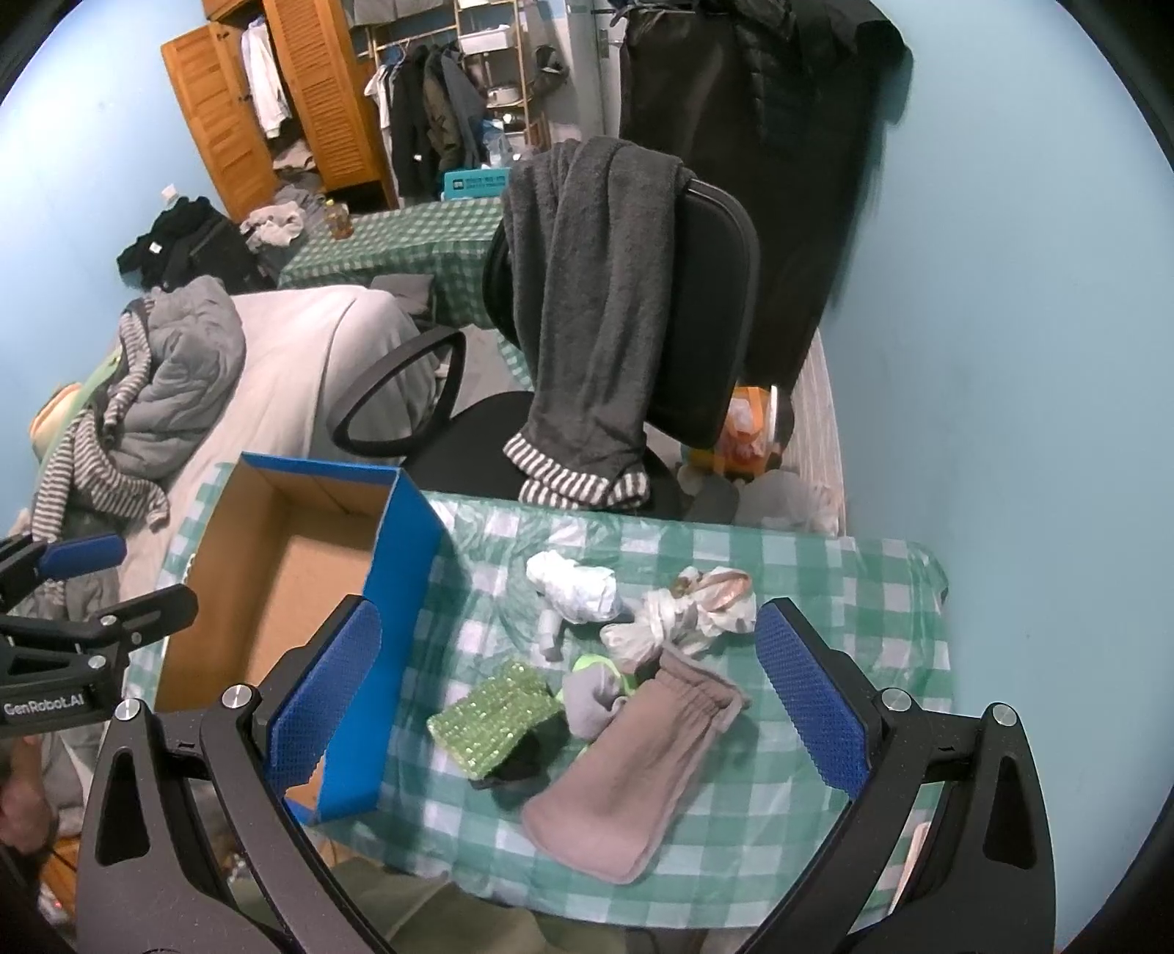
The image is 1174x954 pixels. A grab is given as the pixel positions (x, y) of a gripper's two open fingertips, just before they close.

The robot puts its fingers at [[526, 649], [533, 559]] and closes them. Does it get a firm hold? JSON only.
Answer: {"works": false, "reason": "slips"}

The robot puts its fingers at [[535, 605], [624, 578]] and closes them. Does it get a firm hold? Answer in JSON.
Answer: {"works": true}

